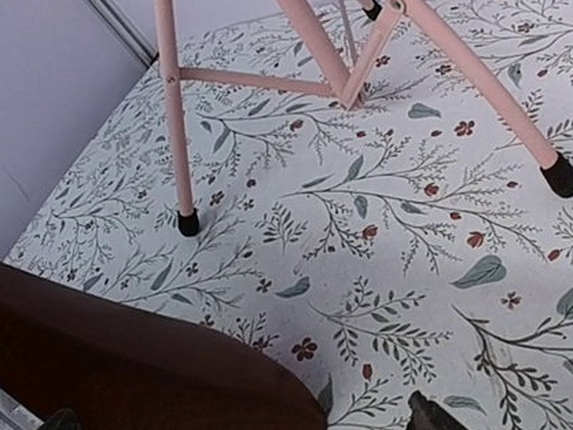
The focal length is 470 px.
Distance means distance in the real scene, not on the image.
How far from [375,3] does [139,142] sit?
36.1 cm

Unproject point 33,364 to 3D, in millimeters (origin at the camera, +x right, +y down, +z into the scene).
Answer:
(-91, 56, 148)

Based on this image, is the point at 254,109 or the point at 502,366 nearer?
the point at 502,366

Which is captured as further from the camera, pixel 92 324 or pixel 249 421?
pixel 249 421

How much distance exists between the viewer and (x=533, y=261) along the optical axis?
0.250m

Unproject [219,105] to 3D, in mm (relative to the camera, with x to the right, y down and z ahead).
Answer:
(-82, -135, 561)

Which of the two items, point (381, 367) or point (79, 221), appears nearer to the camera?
point (381, 367)

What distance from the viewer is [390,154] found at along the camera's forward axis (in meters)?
0.363

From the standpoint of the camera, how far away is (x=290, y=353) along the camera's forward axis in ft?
0.985

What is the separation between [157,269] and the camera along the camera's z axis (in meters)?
0.425

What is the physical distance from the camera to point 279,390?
22.8 centimetres

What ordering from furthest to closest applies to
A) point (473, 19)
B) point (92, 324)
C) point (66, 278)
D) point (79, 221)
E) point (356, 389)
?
1. point (79, 221)
2. point (66, 278)
3. point (473, 19)
4. point (356, 389)
5. point (92, 324)

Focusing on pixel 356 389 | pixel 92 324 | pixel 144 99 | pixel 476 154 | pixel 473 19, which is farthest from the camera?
pixel 144 99

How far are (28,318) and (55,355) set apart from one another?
0.057ft

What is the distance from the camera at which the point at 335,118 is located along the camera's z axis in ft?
1.399

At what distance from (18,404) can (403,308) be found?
21.7 cm

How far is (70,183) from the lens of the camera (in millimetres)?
668

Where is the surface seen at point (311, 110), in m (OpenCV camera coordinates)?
(0.025, -0.103, 0.455)

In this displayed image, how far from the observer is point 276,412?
221 millimetres

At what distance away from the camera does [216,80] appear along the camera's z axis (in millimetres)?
348

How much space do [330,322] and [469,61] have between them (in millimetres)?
181

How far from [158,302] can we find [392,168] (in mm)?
227

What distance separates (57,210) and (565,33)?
0.668 meters
